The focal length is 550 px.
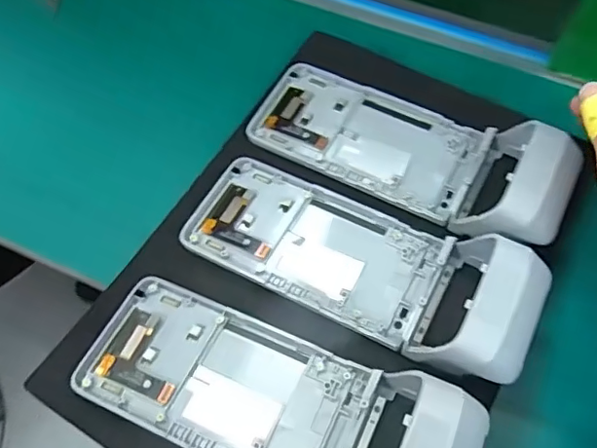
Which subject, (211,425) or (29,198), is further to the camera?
(29,198)

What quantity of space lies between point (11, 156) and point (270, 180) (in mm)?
1007

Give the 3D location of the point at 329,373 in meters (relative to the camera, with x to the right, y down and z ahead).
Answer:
(0.018, 0.087, 0.320)

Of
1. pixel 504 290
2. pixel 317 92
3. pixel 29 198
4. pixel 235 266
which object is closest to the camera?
pixel 504 290

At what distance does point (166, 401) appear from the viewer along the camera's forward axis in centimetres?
31.9

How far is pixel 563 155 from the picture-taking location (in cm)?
33.7

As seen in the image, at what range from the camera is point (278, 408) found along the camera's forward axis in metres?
0.312

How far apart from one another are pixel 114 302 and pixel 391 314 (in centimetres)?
17.4

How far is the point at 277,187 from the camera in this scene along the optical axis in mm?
392

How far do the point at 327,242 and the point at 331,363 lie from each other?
82 mm

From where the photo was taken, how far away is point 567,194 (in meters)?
0.334

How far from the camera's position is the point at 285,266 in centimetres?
36.1

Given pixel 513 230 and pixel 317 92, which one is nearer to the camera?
pixel 513 230

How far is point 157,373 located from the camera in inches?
12.94

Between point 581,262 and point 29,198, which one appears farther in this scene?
point 29,198

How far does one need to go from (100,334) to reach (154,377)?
1.83 inches

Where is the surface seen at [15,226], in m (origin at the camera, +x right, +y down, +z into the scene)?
(-0.609, 0.005, 1.227)

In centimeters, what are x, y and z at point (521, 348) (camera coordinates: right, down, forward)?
(12.0, 6.7, 28.9)

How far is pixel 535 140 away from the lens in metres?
0.345

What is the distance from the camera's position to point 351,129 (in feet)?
1.351

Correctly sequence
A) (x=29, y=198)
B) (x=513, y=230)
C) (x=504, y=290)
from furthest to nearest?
(x=29, y=198), (x=513, y=230), (x=504, y=290)

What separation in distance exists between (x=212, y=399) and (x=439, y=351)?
0.433ft

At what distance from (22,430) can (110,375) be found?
904mm
